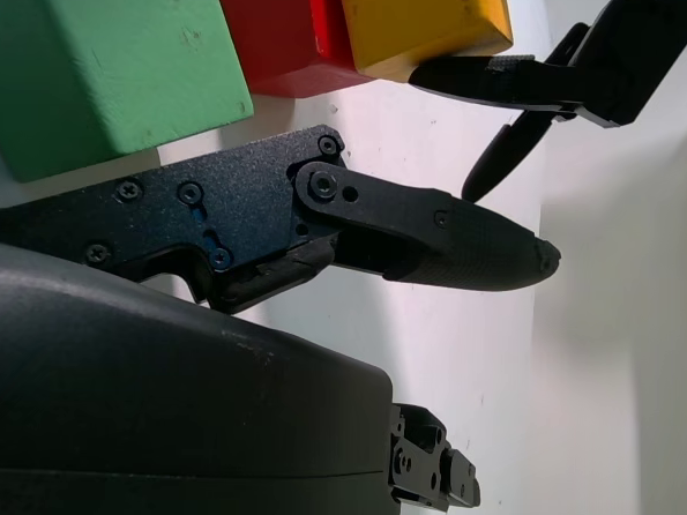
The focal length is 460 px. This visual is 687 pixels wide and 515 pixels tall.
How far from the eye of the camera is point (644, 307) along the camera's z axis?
579 millimetres

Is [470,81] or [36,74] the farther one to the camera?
[470,81]

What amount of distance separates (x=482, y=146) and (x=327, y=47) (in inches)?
13.39

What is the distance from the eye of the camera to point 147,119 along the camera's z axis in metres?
0.10

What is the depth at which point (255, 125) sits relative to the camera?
19.2 cm

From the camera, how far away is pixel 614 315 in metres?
0.59

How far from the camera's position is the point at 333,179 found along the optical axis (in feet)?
0.29

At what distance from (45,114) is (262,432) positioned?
84 mm

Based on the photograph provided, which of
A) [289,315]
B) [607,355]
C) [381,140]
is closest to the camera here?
[289,315]

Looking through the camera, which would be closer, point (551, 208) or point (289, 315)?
point (289, 315)

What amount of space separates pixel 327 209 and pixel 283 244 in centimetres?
1.0

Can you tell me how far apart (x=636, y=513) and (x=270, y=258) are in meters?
0.63

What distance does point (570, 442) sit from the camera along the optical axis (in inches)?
22.02

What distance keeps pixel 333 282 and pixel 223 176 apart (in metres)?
0.15

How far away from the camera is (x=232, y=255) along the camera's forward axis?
0.260 ft

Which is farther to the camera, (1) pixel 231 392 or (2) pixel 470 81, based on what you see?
(2) pixel 470 81

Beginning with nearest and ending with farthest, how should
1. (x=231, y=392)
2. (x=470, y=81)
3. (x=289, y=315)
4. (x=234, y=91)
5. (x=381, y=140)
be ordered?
(x=231, y=392), (x=234, y=91), (x=470, y=81), (x=289, y=315), (x=381, y=140)

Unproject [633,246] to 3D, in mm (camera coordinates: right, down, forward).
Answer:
(400, -15, 611)

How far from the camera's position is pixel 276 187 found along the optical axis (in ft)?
0.28

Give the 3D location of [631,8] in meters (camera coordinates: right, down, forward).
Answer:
(0.109, -0.095, 0.169)

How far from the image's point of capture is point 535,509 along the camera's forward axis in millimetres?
551

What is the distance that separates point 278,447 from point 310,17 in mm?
133

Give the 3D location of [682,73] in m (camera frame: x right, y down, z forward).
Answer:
(0.508, -0.276, 0.661)
